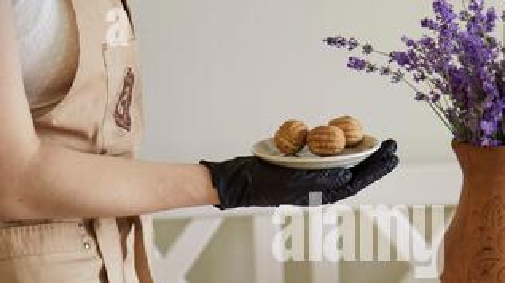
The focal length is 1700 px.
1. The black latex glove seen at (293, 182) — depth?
187.2 centimeters
